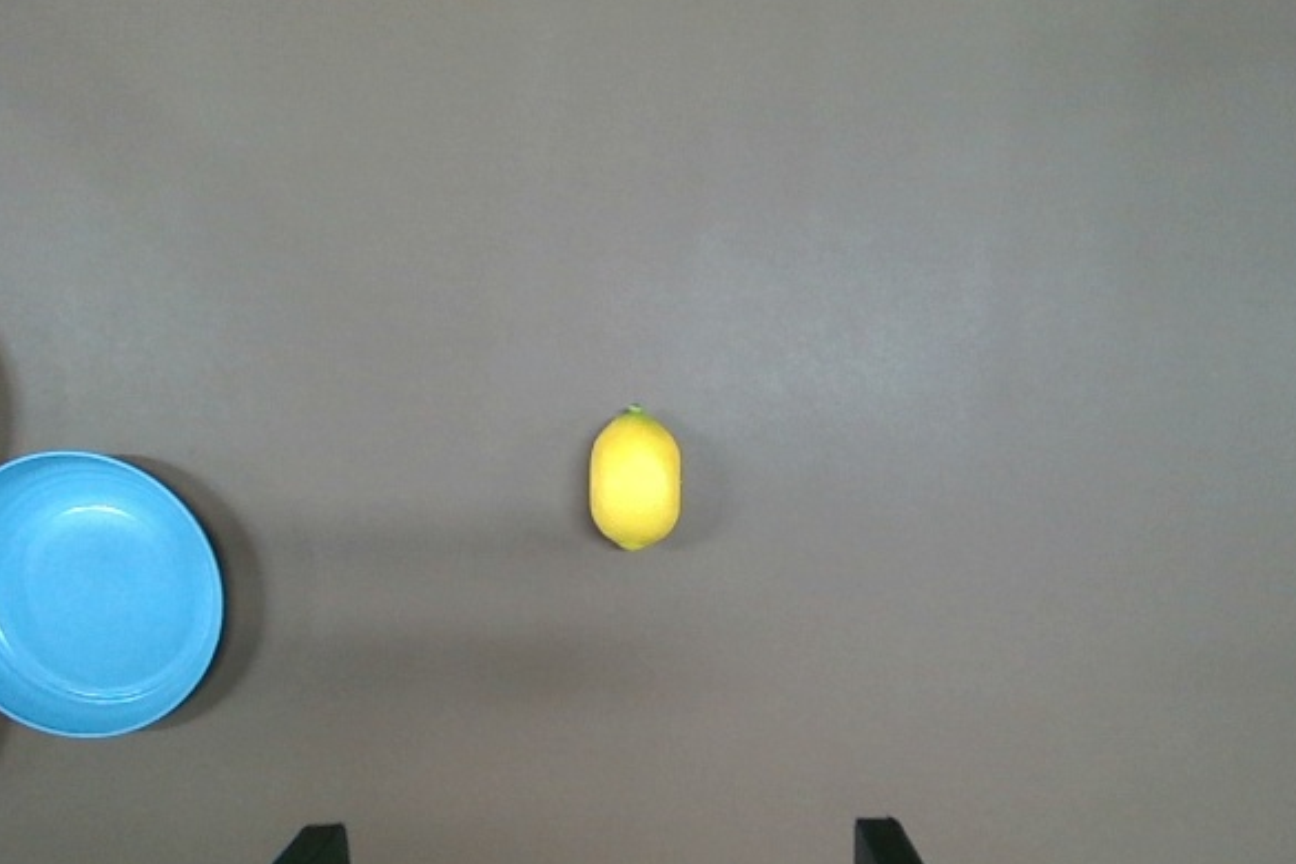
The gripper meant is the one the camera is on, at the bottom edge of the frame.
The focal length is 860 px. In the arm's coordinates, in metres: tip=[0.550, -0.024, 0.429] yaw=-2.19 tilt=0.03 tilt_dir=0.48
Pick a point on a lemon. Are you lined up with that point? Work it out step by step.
Lemon: pixel (634, 450)
Spot straight below the gripper: (657, 543)
Offset right in the image ≈ -0.011 m
Offset up in the image ≈ 0.064 m
Image right, in the arm's axes = (cos(yaw), sin(yaw)) = (cos(-2.19), sin(-2.19)) = (-0.580, -0.814)
Image up, in the arm's axes = (-sin(yaw), cos(yaw)) = (0.814, -0.580)
Move = offset right × image right + offset up × image up = -0.011 × (-0.580, -0.814) + 0.064 × (0.814, -0.580) = (0.058, -0.028) m
Target = tip + move = (0.550, -0.024) + (0.058, -0.028) = (0.608, -0.052) m
Length of the move = √(0.058² + (-0.028)²) = 0.064 m
Lined up (within 0.02 m)? 0.064 ≥ 0.02, so no
